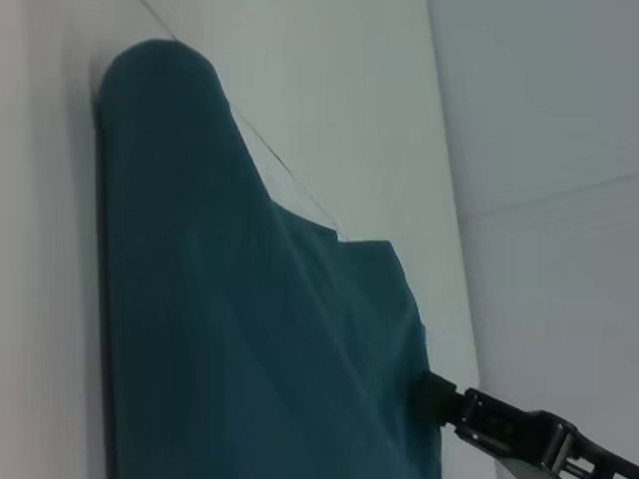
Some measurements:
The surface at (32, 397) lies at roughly 30.1 cm from the camera.
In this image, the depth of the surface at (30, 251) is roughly 31.8 cm.
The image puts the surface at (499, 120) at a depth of 105.7 cm.
